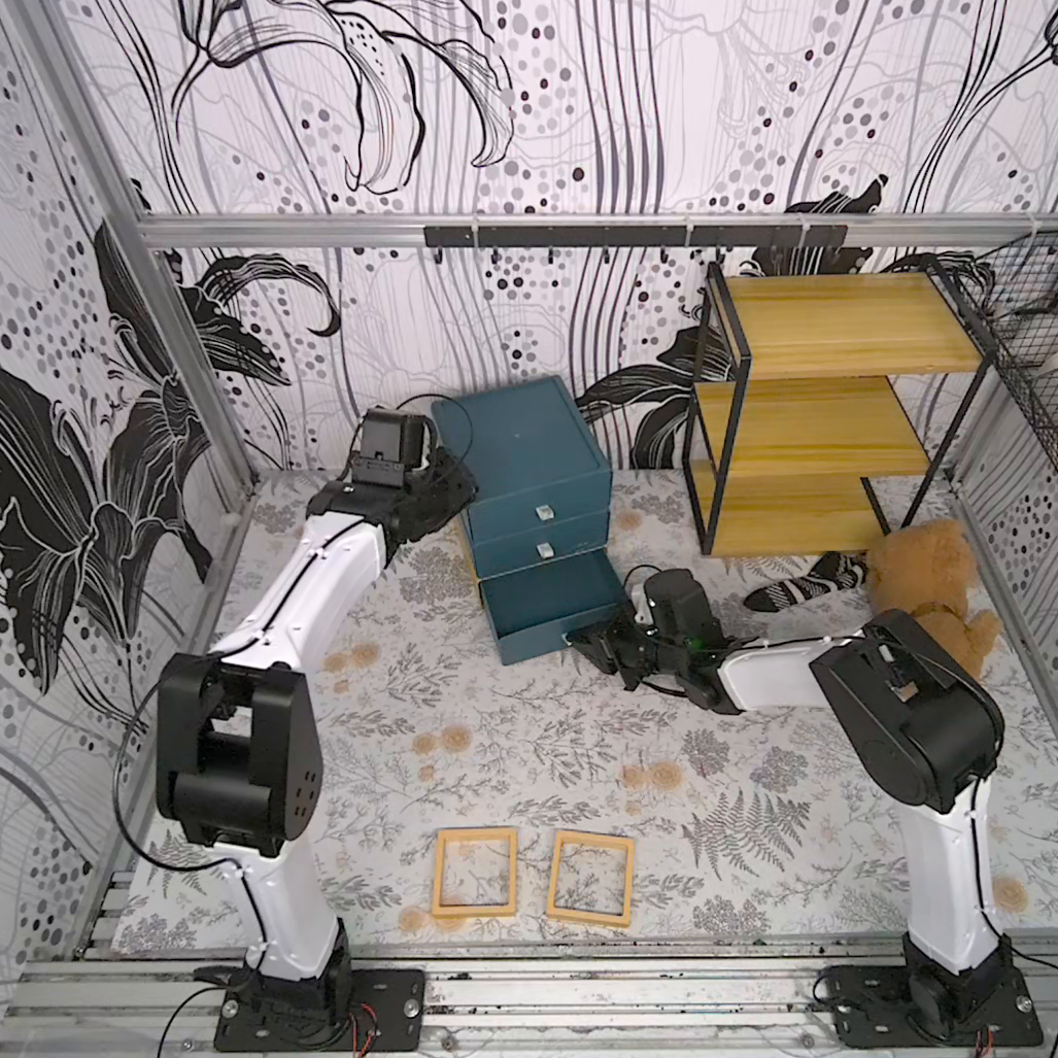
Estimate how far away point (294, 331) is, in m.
1.062
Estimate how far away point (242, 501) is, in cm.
126.1
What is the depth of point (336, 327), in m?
1.066
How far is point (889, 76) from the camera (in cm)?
82.8
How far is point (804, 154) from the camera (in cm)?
89.0
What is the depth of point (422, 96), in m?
0.838
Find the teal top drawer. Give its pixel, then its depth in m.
(546, 505), 0.938 m
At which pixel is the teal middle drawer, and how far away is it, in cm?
(504, 553), 97.5 cm
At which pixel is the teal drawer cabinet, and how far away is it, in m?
(536, 482), 0.924 m
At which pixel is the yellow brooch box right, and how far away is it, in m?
(592, 875), 0.840 m
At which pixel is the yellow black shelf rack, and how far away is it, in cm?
(824, 409), 108.2 cm
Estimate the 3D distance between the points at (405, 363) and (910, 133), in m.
0.711
